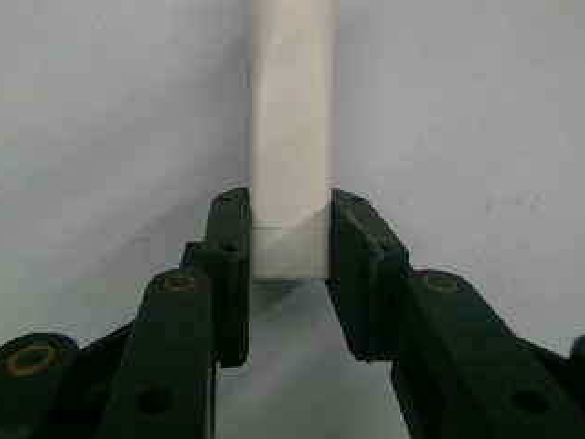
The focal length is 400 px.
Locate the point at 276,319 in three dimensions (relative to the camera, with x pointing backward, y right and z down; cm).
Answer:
(-12.1, -0.5, 3.0)

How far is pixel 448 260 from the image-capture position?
0.418 ft

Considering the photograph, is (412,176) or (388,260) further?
(412,176)

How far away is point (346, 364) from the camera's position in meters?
0.121

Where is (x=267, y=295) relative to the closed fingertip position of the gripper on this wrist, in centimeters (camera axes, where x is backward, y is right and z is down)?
(-0.7, -0.8, 1.6)

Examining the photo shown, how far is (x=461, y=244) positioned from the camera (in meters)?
0.129

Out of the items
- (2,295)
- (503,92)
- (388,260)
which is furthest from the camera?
(503,92)

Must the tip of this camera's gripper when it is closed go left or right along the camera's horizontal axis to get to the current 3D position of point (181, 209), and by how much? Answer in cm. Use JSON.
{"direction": "left", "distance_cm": 3.5}

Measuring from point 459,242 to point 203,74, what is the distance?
0.320 ft

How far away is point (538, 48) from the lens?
0.138m

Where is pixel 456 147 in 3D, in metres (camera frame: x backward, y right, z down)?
(-0.132, 0.052, -0.023)

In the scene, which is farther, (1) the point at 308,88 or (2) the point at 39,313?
(2) the point at 39,313

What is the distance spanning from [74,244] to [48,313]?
2.2cm

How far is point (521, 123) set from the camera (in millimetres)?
135

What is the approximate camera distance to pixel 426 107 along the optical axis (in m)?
0.132

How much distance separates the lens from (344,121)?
12.9 centimetres

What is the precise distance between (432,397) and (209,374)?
0.038m

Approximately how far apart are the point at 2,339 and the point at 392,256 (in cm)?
11.5

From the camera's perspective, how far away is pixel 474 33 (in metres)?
0.137

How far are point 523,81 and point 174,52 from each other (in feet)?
0.378

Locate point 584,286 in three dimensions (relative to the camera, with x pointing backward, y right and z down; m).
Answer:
(-0.131, 0.091, 0.021)

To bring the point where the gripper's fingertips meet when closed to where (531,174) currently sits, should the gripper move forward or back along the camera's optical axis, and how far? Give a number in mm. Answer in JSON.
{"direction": "forward", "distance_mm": 19}

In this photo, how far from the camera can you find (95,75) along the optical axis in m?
0.124

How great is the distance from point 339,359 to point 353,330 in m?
0.039

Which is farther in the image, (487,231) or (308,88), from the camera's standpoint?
(487,231)

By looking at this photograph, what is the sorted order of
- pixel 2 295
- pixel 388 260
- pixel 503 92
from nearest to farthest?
pixel 388 260 → pixel 2 295 → pixel 503 92

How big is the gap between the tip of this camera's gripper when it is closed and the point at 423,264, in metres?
0.043
